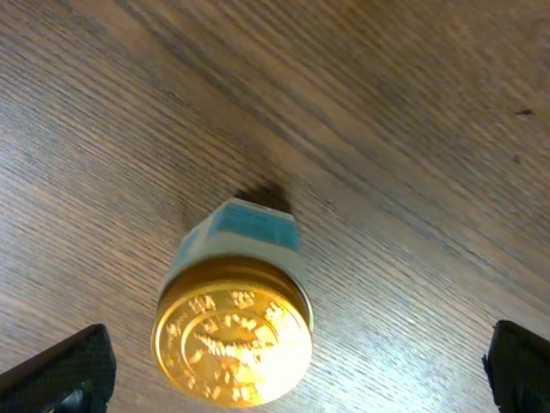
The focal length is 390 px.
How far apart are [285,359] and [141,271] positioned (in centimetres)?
7.6

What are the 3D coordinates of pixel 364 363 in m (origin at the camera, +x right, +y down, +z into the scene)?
(0.038, 0.066, 0.161)

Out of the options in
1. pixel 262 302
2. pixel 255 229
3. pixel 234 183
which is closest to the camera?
pixel 262 302

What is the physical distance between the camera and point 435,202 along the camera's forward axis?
0.137 meters

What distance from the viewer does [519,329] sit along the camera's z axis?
0.268 feet

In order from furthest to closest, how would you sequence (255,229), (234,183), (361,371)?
(361,371)
(234,183)
(255,229)

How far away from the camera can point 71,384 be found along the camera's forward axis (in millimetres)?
82

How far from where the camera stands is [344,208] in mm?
138

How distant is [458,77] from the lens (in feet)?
0.401

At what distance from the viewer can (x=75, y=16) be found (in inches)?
4.71

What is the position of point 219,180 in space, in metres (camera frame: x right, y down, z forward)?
(-0.019, -0.009, 0.135)

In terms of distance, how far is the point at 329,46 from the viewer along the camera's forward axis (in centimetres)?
12.0

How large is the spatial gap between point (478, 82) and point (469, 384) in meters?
0.129

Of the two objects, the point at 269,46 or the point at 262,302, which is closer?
the point at 262,302

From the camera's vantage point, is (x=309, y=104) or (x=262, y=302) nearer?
(x=262, y=302)

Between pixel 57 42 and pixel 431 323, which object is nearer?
pixel 57 42

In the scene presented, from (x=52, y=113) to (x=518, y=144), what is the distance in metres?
0.156

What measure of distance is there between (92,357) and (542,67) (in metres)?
0.155

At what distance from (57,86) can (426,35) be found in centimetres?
11.7

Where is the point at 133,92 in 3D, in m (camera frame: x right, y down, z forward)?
(-0.045, -0.036, 0.127)

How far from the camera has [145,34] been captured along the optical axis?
0.121 meters

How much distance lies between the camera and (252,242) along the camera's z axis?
0.104 m

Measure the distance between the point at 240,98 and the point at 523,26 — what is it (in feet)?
0.305
